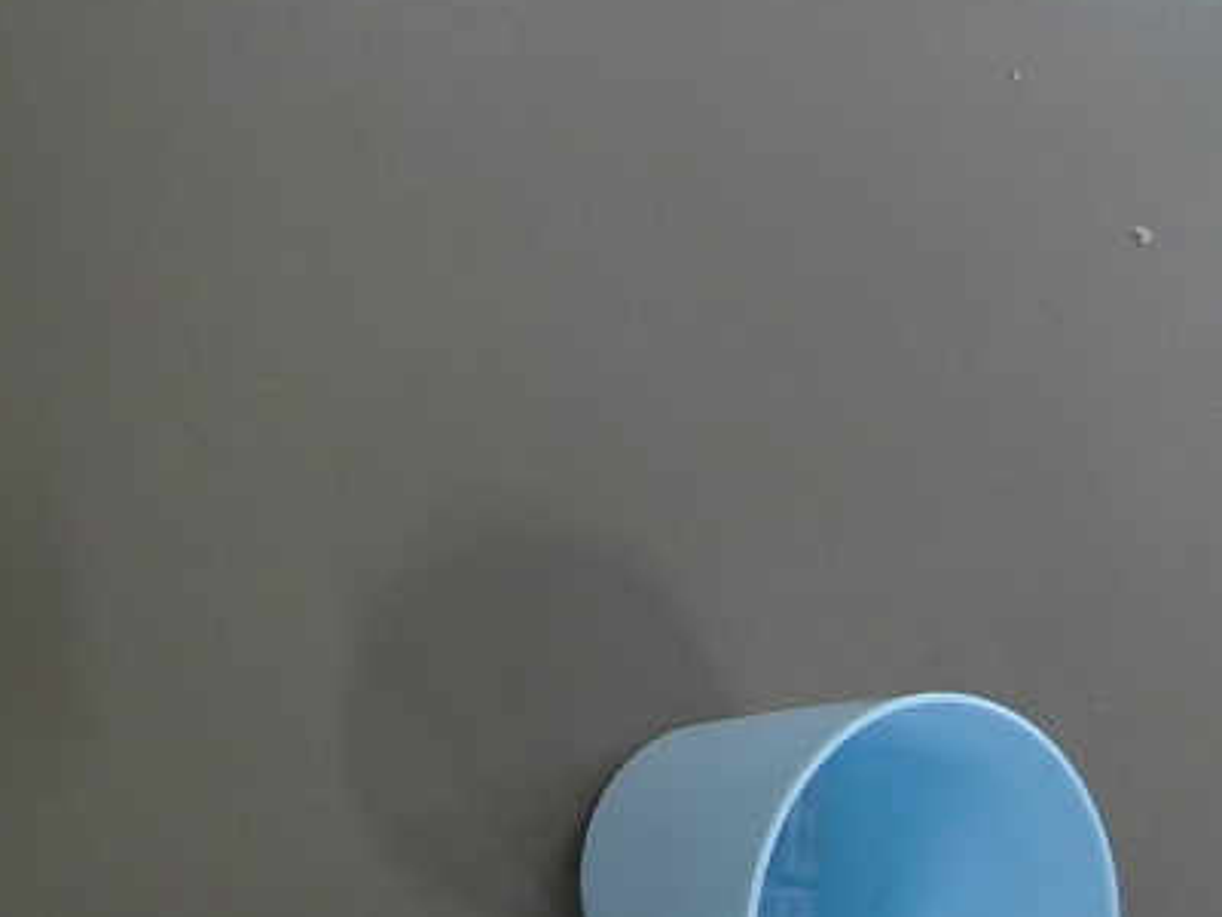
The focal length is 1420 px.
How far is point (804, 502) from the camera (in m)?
0.33
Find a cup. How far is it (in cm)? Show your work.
Position in the image: (866, 891)
Endpoints: (578, 875), (1116, 875)
Span in the image = 1116 - 578 = 538 px
True span ≈ 10.1 cm
Depth = focal length × true span / span in the image = 1420 × 10.1 / 538 = 26.7 cm
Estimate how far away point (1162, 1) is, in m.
0.43
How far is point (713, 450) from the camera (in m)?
0.32
